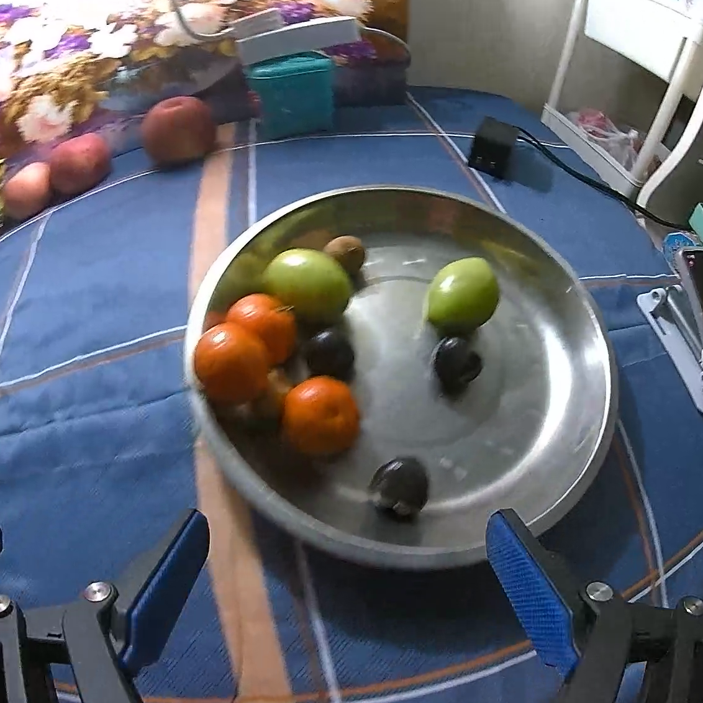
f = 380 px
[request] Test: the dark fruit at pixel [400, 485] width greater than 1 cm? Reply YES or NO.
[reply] YES.
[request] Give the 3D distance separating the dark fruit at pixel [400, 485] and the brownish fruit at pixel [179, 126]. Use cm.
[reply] 35.9 cm.
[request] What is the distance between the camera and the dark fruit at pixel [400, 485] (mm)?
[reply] 167 mm.
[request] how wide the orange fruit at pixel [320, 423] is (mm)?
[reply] 35 mm.
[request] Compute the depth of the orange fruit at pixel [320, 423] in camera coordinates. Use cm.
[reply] 16.7 cm.
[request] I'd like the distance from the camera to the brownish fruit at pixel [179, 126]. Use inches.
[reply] 10.1 in.
